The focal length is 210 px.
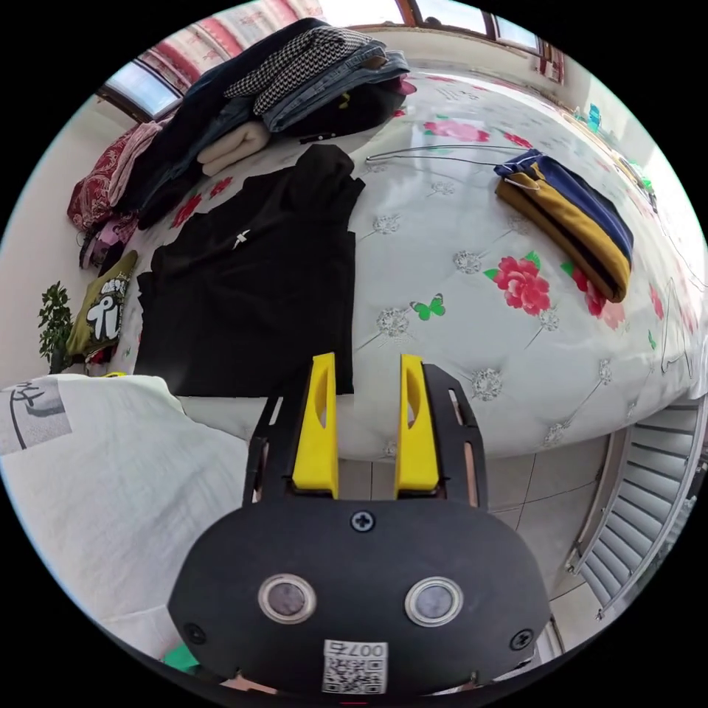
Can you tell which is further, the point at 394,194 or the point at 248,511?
the point at 394,194

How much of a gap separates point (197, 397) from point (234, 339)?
118 mm

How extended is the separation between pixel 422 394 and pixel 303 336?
17.1 cm

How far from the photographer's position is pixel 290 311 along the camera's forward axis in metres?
0.23

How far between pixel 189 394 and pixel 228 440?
0.353 feet

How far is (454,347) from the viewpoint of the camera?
0.638ft

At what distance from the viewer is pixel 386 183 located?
0.24 meters

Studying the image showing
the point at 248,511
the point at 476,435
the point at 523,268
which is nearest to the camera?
the point at 248,511

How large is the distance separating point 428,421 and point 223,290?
0.33m

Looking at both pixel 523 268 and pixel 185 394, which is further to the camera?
pixel 185 394

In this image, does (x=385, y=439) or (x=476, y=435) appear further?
(x=385, y=439)

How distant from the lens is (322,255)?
0.24 metres

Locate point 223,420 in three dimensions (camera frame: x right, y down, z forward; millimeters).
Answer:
(-181, 81, 245)

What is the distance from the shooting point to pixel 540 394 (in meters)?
0.17

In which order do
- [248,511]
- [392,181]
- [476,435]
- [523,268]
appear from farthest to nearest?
1. [392,181]
2. [523,268]
3. [476,435]
4. [248,511]

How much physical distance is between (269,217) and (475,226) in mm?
302

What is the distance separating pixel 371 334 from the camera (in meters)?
0.21

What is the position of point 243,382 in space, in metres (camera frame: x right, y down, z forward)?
(-0.142, 0.026, 0.239)

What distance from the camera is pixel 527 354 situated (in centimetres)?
17.5

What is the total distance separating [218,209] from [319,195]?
0.26 m

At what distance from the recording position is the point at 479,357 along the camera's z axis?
0.613 ft

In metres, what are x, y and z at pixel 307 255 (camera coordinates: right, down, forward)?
(-0.061, -0.136, 0.242)

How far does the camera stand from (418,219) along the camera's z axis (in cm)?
22.1
